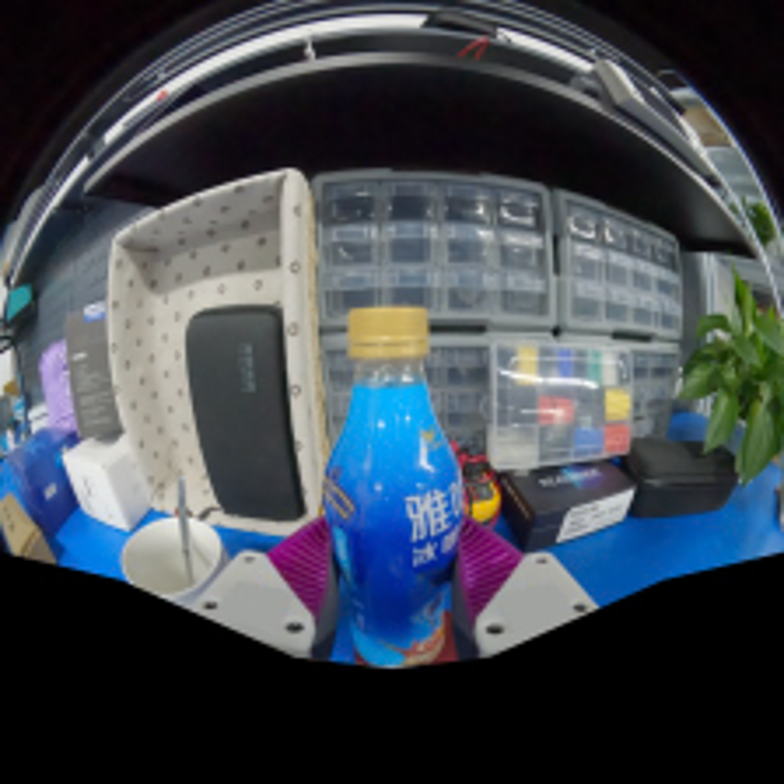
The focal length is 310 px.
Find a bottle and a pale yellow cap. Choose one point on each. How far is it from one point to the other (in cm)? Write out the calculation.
Bottle: pixel (393, 484), depth ≈ 9.2 cm
Pale yellow cap: pixel (372, 334), depth ≈ 9.7 cm
Gap across the image ≈ 4.8 cm
Depth gap = 9.7 − 9.2 = 0.5 cm
Straight-line distance = √(gap across the image² + depth gap²) = √(4.8² + 0.5²) = 4.8 cm
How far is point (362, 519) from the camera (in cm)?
9.2
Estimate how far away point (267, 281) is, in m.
0.291
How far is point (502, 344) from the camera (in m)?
0.297
